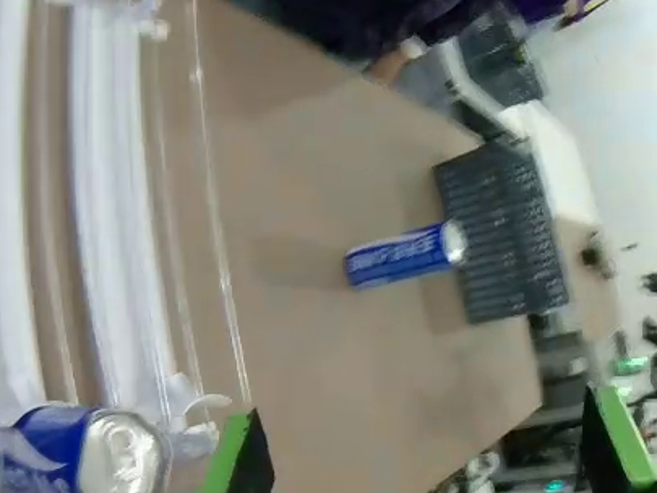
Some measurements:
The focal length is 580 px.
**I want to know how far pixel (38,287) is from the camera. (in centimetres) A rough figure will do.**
The distance between the lens and pixel (38,287) is 36 centimetres.

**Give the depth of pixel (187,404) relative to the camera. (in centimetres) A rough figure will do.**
Pixel (187,404) is at a depth of 43 centimetres.

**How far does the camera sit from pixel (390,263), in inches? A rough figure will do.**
The depth of pixel (390,263) is 26 inches.

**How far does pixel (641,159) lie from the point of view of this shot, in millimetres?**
Pixel (641,159) appears at a camera distance of 4106 millimetres.

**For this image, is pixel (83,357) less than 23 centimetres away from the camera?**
No

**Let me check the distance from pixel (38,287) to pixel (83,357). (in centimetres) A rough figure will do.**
The straight-line distance between pixel (38,287) and pixel (83,357) is 6 centimetres.

